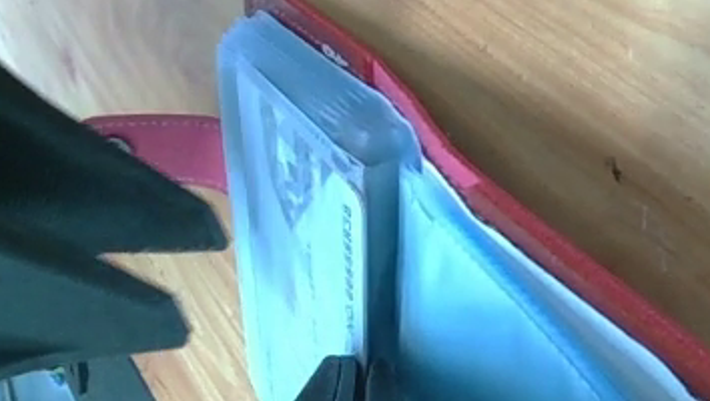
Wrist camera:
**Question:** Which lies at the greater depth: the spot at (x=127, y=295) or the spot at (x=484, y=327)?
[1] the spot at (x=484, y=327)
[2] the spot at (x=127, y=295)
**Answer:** 2

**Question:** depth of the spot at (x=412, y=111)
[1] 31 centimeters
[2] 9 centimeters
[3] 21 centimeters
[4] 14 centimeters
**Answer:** 4

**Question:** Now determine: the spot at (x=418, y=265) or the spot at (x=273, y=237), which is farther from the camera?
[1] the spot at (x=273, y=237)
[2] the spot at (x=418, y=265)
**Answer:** 1

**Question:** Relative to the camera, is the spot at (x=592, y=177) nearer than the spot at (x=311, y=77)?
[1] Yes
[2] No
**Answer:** 1

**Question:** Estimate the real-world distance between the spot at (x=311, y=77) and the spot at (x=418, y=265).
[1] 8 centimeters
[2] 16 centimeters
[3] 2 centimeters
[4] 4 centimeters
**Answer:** 4

